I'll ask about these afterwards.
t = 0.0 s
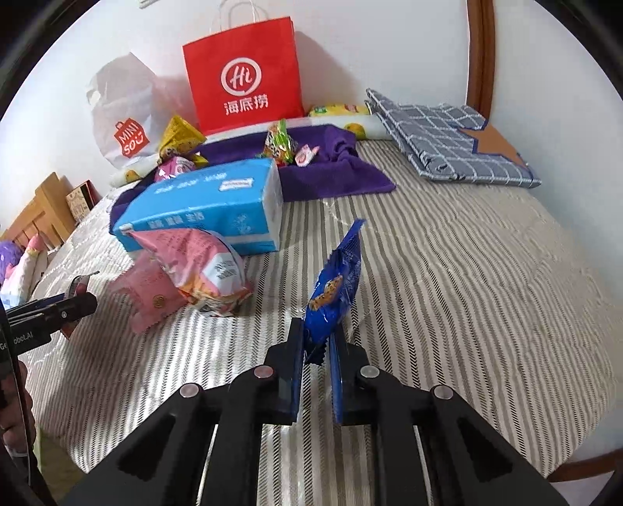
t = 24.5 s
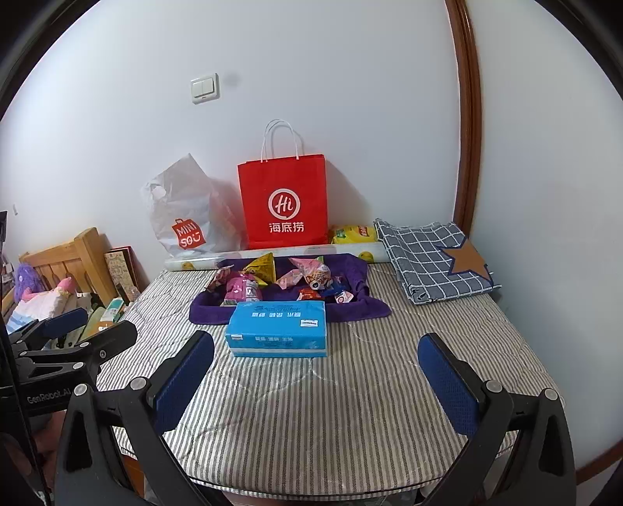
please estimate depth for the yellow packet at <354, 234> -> approx. 68.5 centimeters
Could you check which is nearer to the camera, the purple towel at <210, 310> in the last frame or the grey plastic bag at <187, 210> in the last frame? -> the purple towel
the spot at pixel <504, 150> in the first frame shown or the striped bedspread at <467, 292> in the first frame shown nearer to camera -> the striped bedspread at <467, 292> in the first frame shown
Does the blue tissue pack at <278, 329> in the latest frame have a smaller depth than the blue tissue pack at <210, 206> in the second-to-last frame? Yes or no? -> no
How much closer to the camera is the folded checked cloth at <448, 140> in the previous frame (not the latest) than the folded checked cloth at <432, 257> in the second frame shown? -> 24.5 centimeters
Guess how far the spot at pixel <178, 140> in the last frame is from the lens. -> approx. 58.4 centimeters
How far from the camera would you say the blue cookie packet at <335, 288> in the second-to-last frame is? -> approx. 11.9 centimeters
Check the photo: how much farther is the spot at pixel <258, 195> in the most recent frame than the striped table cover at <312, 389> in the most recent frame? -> approx. 28.7 centimeters
